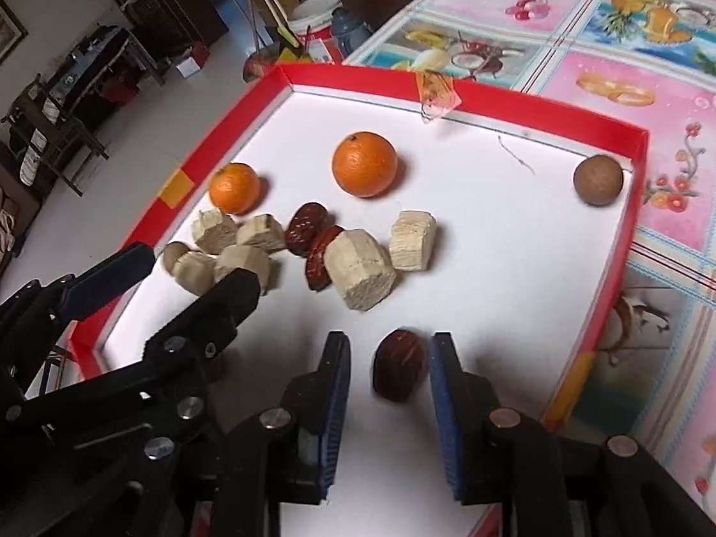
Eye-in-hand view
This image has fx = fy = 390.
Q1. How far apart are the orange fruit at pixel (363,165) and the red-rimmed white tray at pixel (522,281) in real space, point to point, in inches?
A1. 3.6 in.

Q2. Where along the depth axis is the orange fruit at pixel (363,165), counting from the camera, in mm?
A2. 185 mm.

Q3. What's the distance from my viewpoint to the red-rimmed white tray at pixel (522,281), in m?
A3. 0.160 m.

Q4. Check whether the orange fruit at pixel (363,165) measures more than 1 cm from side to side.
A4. Yep.

